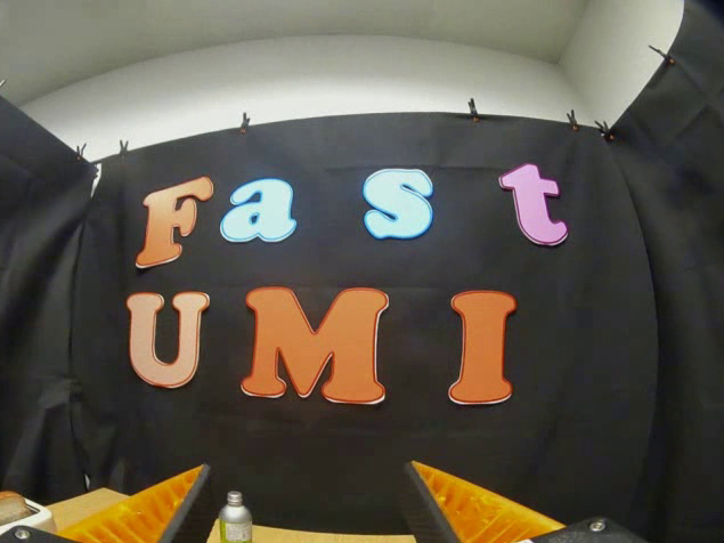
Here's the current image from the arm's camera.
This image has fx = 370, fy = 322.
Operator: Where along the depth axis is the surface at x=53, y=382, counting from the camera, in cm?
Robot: 88.5 centimetres
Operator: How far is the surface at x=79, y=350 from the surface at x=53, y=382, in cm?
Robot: 16.8 centimetres
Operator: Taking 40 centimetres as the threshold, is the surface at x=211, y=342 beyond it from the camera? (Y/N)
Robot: Y
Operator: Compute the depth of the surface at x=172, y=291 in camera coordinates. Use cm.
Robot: 101.6 centimetres
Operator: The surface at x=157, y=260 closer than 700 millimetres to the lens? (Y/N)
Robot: N
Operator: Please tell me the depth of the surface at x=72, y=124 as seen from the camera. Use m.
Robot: 1.994 metres
